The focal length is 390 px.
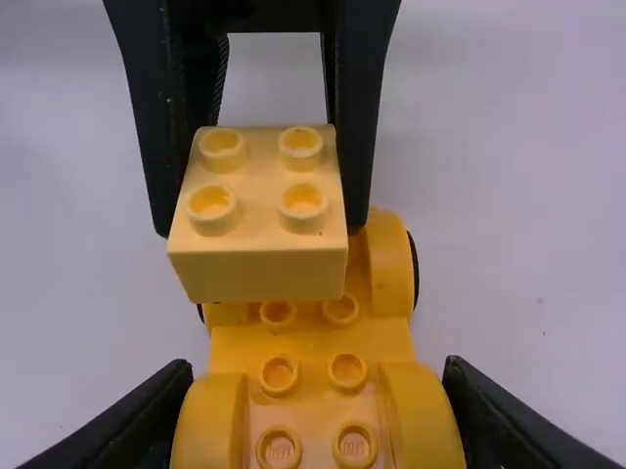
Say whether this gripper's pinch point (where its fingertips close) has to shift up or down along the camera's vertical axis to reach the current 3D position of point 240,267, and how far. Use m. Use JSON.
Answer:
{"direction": "up", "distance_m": 0.029}

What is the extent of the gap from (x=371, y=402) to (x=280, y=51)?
0.708 ft

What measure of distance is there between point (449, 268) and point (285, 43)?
7.23 inches

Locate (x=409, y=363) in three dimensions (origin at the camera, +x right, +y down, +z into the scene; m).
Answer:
(0.022, 0.029, 0.089)

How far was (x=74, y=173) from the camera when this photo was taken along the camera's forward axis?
6.69 inches

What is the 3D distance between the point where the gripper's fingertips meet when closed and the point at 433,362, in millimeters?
40

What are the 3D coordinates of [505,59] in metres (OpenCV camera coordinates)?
(0.113, -0.107, 0.225)

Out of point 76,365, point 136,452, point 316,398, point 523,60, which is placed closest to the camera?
point 136,452

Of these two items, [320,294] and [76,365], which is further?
[76,365]

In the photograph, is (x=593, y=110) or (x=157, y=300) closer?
(x=157, y=300)

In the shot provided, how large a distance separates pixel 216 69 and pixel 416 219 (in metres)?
0.089

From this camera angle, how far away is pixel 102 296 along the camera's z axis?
0.428 ft

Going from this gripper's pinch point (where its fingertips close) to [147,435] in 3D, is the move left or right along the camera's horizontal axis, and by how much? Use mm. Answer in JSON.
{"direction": "left", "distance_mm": 32}

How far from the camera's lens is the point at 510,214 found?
5.90 inches

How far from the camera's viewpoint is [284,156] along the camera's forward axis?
0.268 feet

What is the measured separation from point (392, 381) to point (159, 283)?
0.089 meters

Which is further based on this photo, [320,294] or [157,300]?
[157,300]

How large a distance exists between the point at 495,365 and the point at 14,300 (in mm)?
159

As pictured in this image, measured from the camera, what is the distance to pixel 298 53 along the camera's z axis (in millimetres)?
234

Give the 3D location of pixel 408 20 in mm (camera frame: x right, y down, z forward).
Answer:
(64, -150, 260)

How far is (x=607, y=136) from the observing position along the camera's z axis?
179mm

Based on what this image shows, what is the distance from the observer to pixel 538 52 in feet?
0.753

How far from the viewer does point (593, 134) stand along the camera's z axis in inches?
7.09

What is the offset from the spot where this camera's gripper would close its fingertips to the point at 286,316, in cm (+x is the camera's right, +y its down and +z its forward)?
(-0.8, -1.5, 0.5)

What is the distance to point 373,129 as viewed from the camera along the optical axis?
0.080 meters

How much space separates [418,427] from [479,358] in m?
0.051

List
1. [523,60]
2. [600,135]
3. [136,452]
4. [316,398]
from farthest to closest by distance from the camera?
[523,60]
[600,135]
[316,398]
[136,452]
